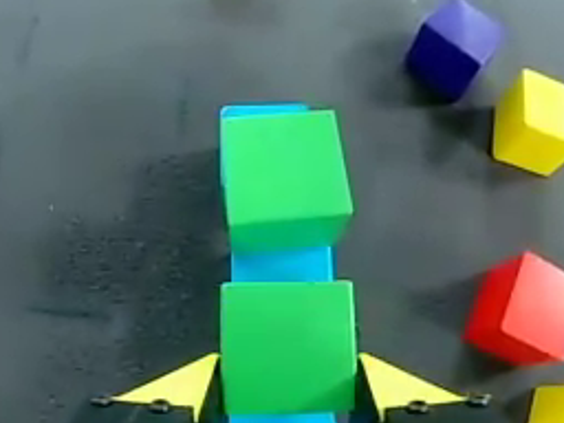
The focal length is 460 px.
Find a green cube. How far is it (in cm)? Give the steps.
Position in the image: (289, 335)
Endpoints: (218, 351), (355, 348)
Size in the image = √((355 - 218)² + (351 - 348)²) = 137 px
True size ≈ 3.0 cm
Distance = focal length × true size / size in the image = 460 × 3.0 / 137 = 10.1 cm
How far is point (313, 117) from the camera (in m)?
0.122
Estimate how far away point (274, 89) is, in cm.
19.5
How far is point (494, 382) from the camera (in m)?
0.154
